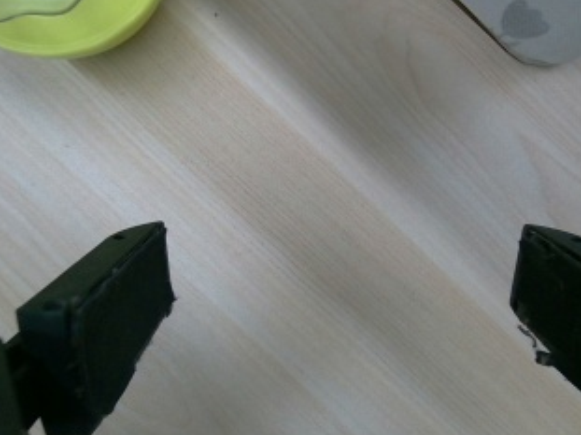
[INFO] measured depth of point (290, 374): 7.1 inches
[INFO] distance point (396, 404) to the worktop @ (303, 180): 4.3 inches
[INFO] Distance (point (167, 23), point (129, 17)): 1.7 inches
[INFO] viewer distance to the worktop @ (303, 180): 7.1 inches
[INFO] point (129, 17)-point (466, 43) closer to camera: point (129, 17)
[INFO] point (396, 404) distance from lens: 7.1 inches
